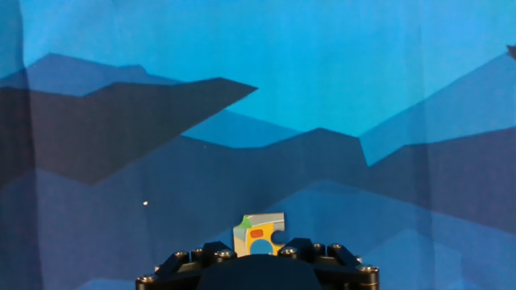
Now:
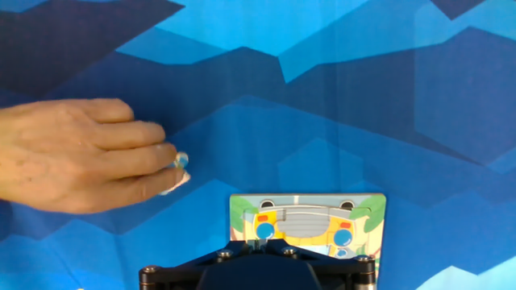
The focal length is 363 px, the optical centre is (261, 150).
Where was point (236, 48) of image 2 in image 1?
[312, 130]
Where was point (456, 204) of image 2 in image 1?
out of view
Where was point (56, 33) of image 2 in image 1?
[120, 117]
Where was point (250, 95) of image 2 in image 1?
[327, 180]
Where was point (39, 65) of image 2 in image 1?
[98, 151]
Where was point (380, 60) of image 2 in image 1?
[477, 140]
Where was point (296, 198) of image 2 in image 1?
out of view
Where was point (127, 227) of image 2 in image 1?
out of view
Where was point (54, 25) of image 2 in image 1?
[118, 109]
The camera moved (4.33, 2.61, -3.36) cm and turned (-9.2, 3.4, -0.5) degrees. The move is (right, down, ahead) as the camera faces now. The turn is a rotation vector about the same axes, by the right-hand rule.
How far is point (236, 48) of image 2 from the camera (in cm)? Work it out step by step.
Match in image 1: (312, 130)
Lens distortion: small
Corrected for the turn = (312, 130) rotated by (9.2, -3.4, 0.5) degrees = (291, 71)
Shift in x = 291 − 236 = 55 px
Pixels from centre = 291 − 261 = 30 px
Depth = (focal length × move right − pixels from centre × move ahead) / shift = (363 × 4.33 − 30 × (-3.36)) / 55 = (1571.79 − (-100.8)) / 55 = 1672.59 / 55 = 30.4 cm
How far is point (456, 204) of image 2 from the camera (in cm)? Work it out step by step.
Match in image 1: out of view, so can't triangulate
Depth ≈ 35.2 cm
